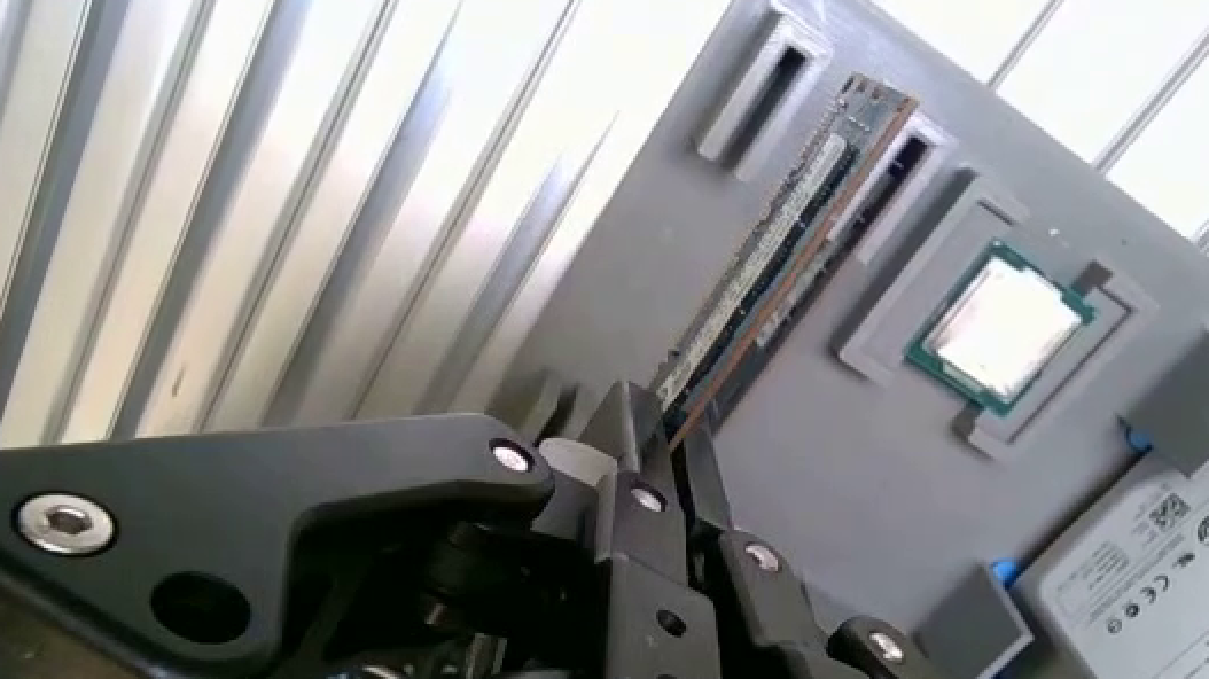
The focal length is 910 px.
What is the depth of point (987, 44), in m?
0.23
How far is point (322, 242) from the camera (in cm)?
25.5
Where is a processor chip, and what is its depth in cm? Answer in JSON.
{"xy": [1008, 320], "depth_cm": 24.2}
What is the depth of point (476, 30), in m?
0.23
